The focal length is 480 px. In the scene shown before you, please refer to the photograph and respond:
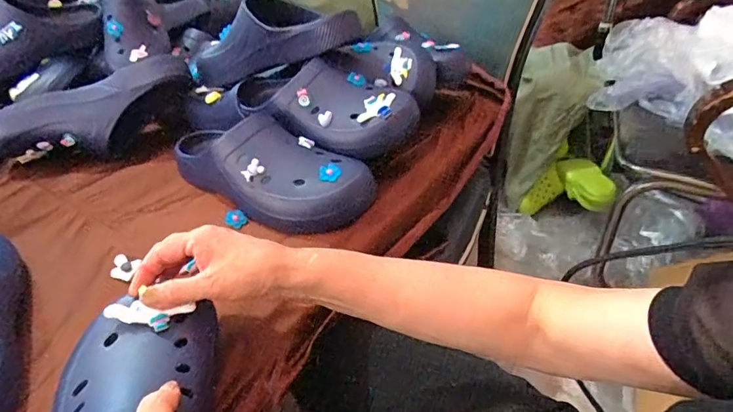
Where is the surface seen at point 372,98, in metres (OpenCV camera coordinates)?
(0.007, -0.137, 0.606)

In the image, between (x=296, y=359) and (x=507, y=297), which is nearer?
(x=507, y=297)

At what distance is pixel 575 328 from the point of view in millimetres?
337

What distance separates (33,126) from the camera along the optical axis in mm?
689

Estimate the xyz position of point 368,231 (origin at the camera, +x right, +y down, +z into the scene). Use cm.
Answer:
(0.3, 3.1, 57.7)

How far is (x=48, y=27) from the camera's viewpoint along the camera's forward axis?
818mm

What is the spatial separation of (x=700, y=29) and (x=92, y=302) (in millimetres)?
1253

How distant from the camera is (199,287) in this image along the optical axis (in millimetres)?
364

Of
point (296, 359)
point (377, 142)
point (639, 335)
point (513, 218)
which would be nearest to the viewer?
point (639, 335)

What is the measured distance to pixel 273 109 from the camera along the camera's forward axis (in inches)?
24.47

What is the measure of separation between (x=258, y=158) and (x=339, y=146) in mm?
102

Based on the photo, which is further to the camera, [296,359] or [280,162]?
[280,162]

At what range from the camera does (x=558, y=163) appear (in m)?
1.509

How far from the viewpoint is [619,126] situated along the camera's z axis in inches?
41.42

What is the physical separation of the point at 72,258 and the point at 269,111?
0.940 feet

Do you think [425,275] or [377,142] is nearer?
[425,275]

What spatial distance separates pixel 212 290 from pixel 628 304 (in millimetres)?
297

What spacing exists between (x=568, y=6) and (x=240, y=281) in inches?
78.60

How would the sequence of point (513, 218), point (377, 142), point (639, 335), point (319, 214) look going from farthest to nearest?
point (513, 218) > point (377, 142) > point (319, 214) > point (639, 335)

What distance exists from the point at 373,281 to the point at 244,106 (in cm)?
41.0

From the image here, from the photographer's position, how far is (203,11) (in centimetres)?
100.6

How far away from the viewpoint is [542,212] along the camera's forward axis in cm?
149.9

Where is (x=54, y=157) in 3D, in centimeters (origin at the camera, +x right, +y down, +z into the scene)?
(-48.1, -7.4, 73.1)
